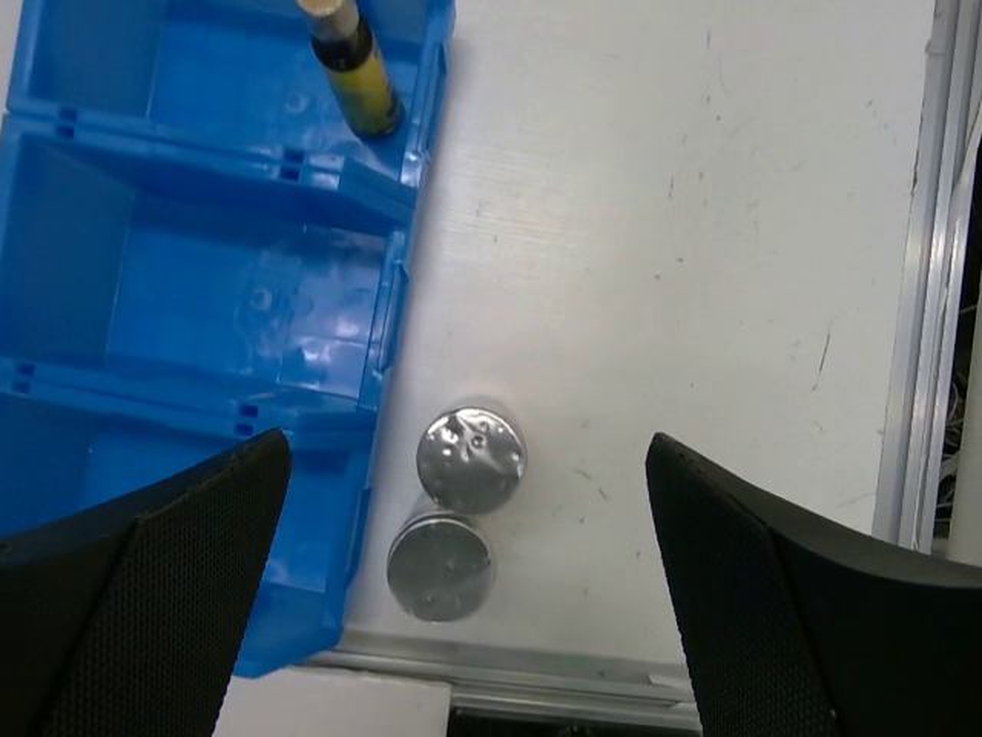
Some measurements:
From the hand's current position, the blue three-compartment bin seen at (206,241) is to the left.
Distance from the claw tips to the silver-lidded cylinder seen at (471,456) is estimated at 16.5 cm.
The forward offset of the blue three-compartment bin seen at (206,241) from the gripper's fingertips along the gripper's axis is 28.7 cm.
